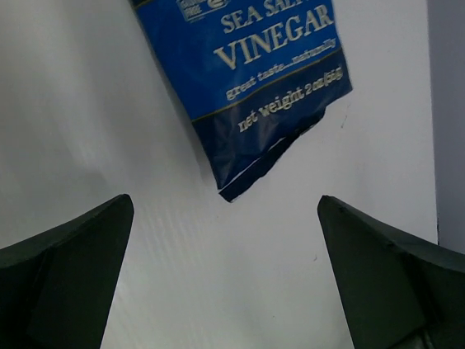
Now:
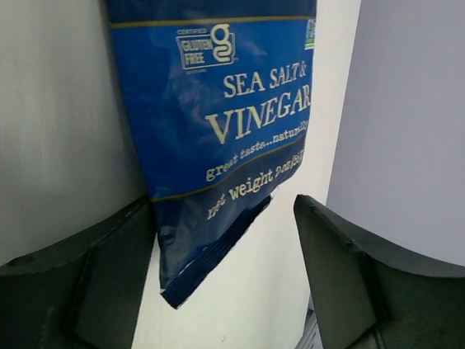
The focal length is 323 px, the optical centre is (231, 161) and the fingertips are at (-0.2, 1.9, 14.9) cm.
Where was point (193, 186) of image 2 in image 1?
[218, 105]
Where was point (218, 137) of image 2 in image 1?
[228, 64]
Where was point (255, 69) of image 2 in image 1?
[249, 4]
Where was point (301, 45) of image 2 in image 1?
out of view
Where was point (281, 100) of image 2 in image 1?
[288, 24]
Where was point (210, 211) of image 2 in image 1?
[241, 125]
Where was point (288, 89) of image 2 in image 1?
[294, 13]
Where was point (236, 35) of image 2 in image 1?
out of view
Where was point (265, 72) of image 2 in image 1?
[258, 4]
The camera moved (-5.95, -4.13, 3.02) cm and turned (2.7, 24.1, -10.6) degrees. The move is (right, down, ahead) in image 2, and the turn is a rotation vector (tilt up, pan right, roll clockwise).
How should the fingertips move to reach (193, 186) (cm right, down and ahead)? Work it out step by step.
Match in image 1: (218, 105)
Lens distortion: small
Without the rotation = (218, 105) rotated by (-2.7, -24.1, 10.6) degrees = (83, 100)
Disparity in x = 83 − 193 = -110 px
Pixels from centre = 83 − 231 = -148 px
Depth = (focal length × move right − pixels from centre × move ahead) ÷ disparity = (323 × (-5.95) − (-148) × 3.02) ÷ (-110) = (-1921.85 − (-446.96)) ÷ (-110) = -1474.89 ÷ (-110) = 13.4 cm
Right of the camera = (x − centre x) × depth ÷ focal length = (193 − 231) × 13.4 ÷ 323 = -1.6 cm
Down from the camera = (y − centre y) × depth ÷ focal length = (186 − 161) × 13.4 ÷ 323 = 1.0 cm
From the fingertips = (right, down, depth) − fingertips = (-1.6, 1.0, 13.4) − (-0.2, 1.9, 14.9) = (-1.4, -0.9, -1.5) cm
If I closed now, would that point be between the fingertips? maybe
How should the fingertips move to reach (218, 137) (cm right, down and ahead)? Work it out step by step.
Match in image 1: (228, 64)
Lens distortion: small
Without the rotation = (228, 64) rotated by (-2.7, -24.1, 10.6) degrees = (104, 61)
Disparity in x = 104 − 218 = -114 px
Pixels from centre = 104 − 231 = -127 px
Depth = (focal length × move right − pixels from centre × move ahead) ÷ disparity = (323 × (-5.95) − (-127) × 3.02) ÷ (-114) = (-1921.85 − (-383.54)) ÷ (-114) = -1538.31 ÷ (-114) = 13.5 cm
Right of the camera = (x − centre x) × depth ÷ focal length = (218 − 231) × 13.5 ÷ 323 = -0.5 cm
Down from the camera = (y − centre y) × depth ÷ focal length = (137 − 161) × 13.5 ÷ 323 = -1.0 cm
From the fingertips = (right, down, depth) − fingertips = (-0.5, -1.0, 13.5) − (-0.2, 1.9, 14.9) = (-0.3, -2.9, -1.4) cm
If I closed now, would that point be between the fingertips? no
